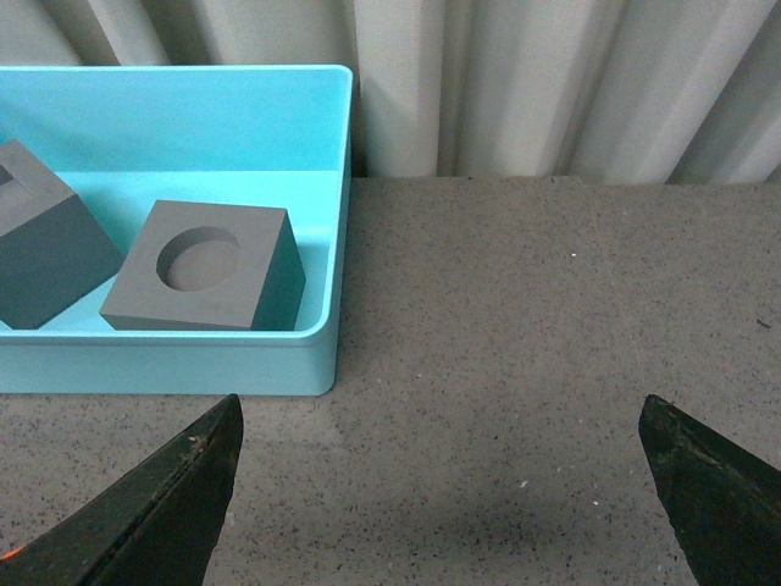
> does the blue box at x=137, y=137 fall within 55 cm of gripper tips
Yes
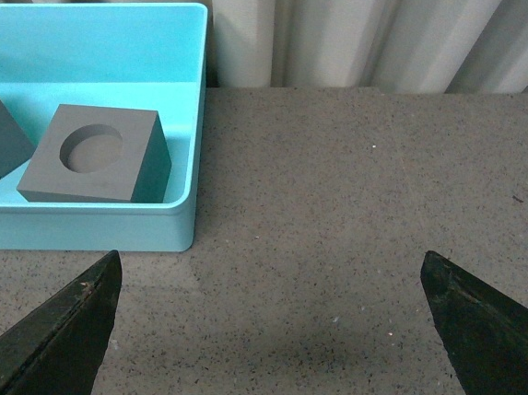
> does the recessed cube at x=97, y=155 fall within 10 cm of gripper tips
No
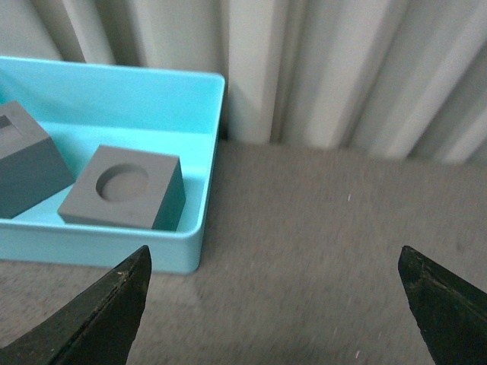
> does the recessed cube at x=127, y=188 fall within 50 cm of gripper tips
Yes
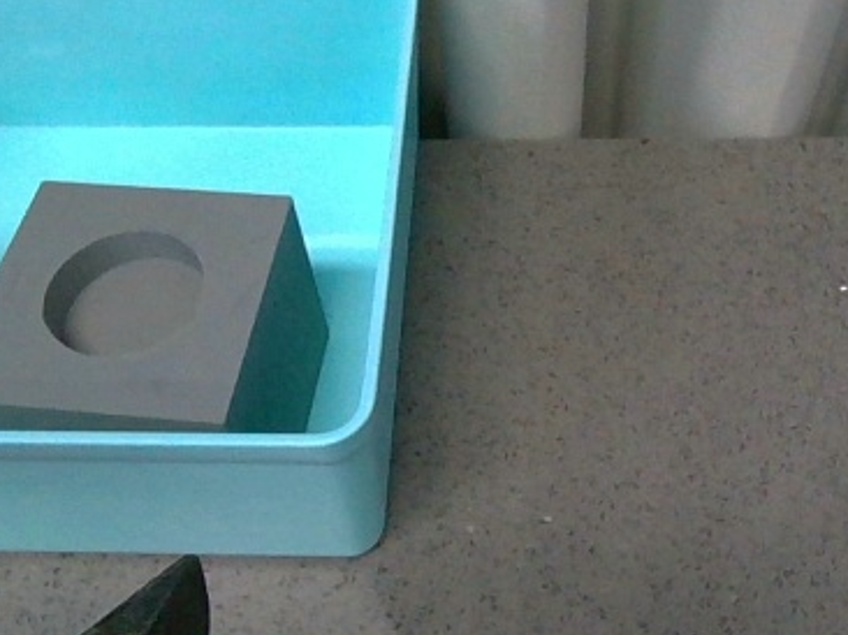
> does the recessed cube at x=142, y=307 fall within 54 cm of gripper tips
Yes
